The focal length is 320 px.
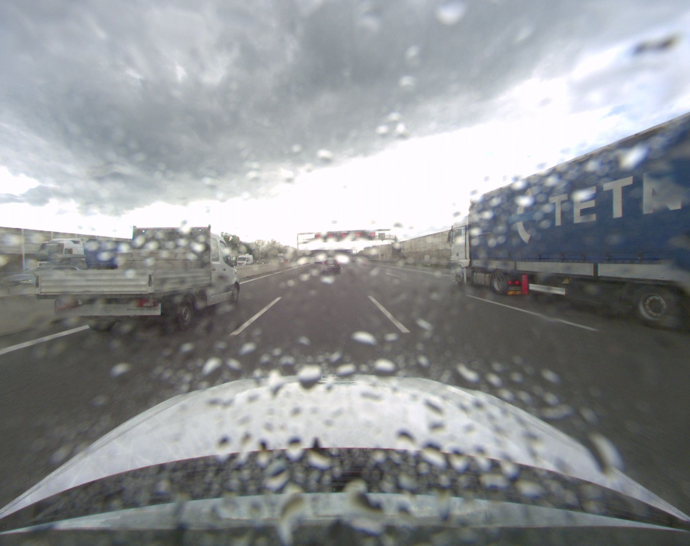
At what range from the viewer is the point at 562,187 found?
30.2 feet

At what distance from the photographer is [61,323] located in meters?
3.80

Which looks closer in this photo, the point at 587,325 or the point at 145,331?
the point at 145,331

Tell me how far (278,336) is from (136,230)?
3591 mm

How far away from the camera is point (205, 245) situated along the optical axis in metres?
8.02

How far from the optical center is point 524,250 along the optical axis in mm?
10933

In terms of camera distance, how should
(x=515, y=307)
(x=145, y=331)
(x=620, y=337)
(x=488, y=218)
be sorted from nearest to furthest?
(x=145, y=331) → (x=620, y=337) → (x=515, y=307) → (x=488, y=218)

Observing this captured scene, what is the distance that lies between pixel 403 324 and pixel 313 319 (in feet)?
7.14

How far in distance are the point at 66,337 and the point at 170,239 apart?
287 cm

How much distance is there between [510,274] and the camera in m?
11.9

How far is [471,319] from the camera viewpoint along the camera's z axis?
7.80 meters

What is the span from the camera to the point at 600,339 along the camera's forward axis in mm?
6013

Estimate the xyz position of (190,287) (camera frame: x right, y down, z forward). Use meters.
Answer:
(-3.48, 0.32, 6.95)

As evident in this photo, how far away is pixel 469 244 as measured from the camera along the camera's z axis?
602 inches

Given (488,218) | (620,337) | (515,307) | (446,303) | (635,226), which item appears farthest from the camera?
(488,218)

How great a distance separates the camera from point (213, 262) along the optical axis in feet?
27.1

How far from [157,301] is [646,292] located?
31.9 ft

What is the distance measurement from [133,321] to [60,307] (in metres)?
1.48

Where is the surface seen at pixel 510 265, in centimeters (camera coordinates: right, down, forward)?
(586, -28, 1187)

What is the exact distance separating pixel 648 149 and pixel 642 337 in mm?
3760

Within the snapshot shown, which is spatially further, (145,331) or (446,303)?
(446,303)

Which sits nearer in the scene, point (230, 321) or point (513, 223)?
point (230, 321)

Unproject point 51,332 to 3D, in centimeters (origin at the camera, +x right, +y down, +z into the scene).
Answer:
(-375, 75, 386)
